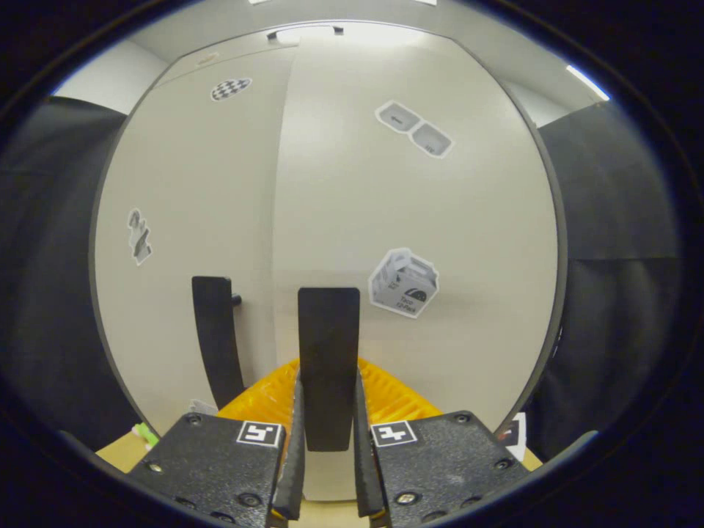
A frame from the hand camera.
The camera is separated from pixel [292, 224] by 15.5 cm.
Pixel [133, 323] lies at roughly 15.2 cm from the camera.
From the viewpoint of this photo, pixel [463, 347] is 16.1 cm away.
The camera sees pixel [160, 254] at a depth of 15.2 cm.
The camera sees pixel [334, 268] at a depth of 15.5 cm.
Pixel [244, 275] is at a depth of 15.8 cm.
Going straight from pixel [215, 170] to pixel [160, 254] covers 9.4 cm.
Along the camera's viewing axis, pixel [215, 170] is 15.4 cm out.
